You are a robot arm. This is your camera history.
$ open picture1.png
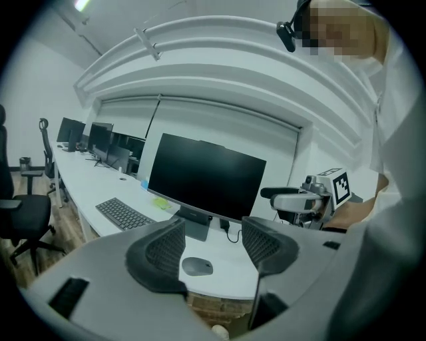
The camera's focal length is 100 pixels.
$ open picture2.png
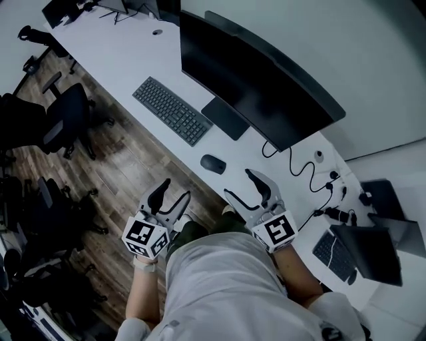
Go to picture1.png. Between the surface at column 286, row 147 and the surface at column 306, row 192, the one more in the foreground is the surface at column 306, row 192.
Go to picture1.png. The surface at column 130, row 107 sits 44.5 in from the camera.
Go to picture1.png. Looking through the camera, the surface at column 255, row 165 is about 17.5 in away.
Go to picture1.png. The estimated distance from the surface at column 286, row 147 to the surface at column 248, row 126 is 18.7 in.
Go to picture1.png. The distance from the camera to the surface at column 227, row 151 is 17.9 in.
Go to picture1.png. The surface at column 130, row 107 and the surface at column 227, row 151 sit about 68.1 in from each other.
